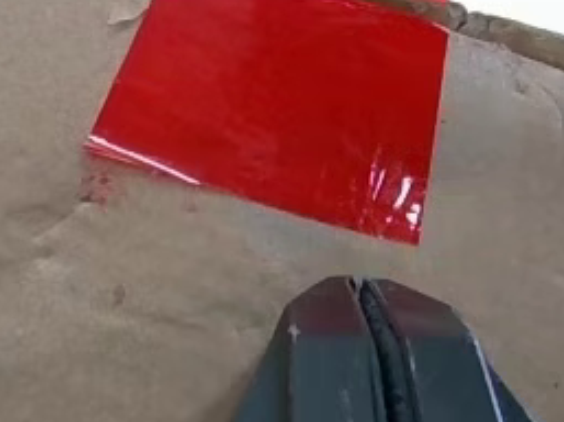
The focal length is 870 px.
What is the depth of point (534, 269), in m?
0.119
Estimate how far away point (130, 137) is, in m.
0.114
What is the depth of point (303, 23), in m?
0.131
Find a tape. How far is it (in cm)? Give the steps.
Pixel: (277, 91)
Opposite edges: (132, 42), (434, 136)
Span in pixels = √((434 − 132)² + (136 − 42)²) = 316 px
Physical span ≈ 4.5 cm
Depth = focal length × physical span / span in pixels = 870 × 4.5 / 316 = 12.4 cm
